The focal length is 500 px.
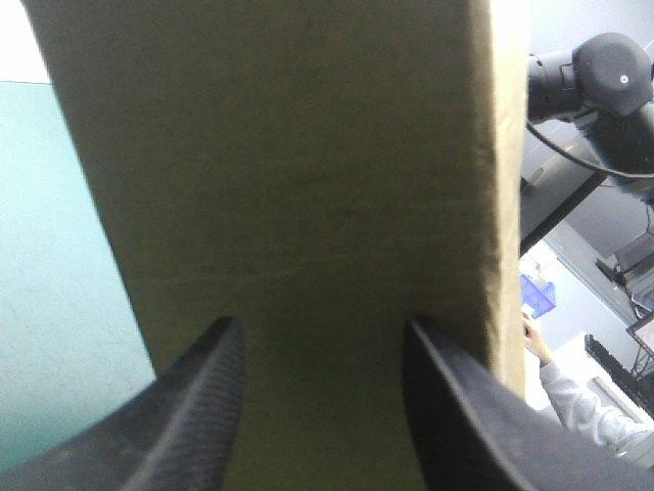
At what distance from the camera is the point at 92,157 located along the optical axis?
12.4 cm

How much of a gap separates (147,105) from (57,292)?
0.389 m

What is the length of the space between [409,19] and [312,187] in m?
0.039

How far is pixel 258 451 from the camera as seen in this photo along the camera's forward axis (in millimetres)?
144

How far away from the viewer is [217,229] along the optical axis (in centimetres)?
12.2

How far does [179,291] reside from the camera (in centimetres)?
13.1

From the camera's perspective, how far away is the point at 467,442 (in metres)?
0.073

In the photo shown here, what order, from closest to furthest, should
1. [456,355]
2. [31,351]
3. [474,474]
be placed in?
[474,474] < [456,355] < [31,351]

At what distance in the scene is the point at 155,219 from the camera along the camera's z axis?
0.126 m

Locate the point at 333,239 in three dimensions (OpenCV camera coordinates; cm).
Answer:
(0.2, 0.4, 11.5)

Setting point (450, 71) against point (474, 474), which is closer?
point (474, 474)

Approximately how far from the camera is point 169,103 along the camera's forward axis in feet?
0.375

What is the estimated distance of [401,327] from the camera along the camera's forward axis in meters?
0.118

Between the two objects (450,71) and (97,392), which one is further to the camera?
(97,392)

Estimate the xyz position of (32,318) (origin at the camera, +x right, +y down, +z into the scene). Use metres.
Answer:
(-0.232, 0.079, 0.408)

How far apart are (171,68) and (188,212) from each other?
3.3 cm

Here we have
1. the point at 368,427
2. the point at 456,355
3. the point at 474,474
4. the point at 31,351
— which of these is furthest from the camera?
the point at 31,351

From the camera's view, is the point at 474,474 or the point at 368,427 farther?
the point at 368,427

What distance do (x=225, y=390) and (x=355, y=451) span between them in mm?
55

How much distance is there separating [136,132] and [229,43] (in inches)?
1.25

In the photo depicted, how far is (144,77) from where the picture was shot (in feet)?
0.372

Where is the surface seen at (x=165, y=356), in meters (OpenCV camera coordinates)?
(-0.043, 0.037, 0.140)

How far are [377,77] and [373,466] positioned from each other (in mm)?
100
